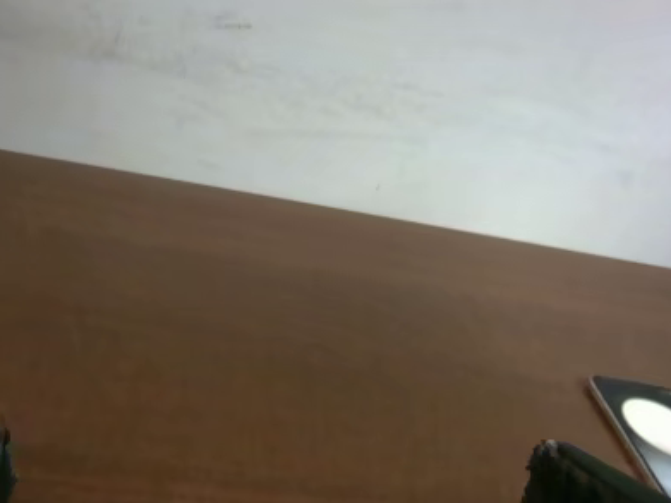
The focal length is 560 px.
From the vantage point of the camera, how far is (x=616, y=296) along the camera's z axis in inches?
23.65

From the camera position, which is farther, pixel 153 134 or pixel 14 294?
pixel 153 134

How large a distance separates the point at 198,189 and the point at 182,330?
0.821 ft

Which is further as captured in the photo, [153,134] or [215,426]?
[153,134]

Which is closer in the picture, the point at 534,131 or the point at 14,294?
the point at 14,294

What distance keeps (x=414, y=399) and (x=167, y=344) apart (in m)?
0.173

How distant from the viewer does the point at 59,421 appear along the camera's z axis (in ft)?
0.963

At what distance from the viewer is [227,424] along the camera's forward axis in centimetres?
32.3

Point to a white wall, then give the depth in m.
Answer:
(280, 64), 0.563 m

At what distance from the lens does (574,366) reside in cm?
46.8

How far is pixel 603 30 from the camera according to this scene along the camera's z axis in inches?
22.38

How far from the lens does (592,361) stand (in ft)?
1.573

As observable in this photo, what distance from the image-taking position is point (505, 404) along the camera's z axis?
0.404m

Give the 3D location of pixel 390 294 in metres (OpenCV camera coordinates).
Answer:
(0.047, 0.038, 0.499)

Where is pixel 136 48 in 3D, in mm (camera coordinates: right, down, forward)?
(-200, -202, 544)

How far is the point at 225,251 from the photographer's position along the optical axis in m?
0.500

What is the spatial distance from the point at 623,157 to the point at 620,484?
626 millimetres

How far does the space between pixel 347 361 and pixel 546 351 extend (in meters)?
0.183
